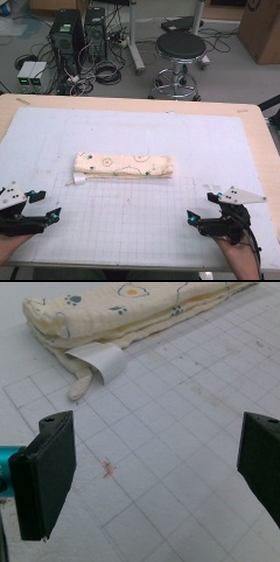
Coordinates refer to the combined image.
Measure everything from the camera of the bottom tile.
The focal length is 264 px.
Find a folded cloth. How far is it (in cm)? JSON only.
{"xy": [136, 304], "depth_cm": 22.0}
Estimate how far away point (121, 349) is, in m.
0.225
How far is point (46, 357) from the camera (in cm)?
20.9
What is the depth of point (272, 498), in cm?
8.3
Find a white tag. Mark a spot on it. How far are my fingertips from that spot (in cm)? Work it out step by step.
Where the fingertips would meet: pixel (154, 433), depth ≈ 11.4 cm
White tag: pixel (102, 362), depth ≈ 19.1 cm
Ahead = object depth - fingertip depth = 19.1 - 11.4 = 7.7 cm
Right of the fingertips ≈ -3.1 cm
Down from the fingertips ≈ -4.7 cm
Straight-line distance = √(ahead² + right² + down²) = √(7.7² + (-3.1)² + (-4.7)²) = 9.5 cm
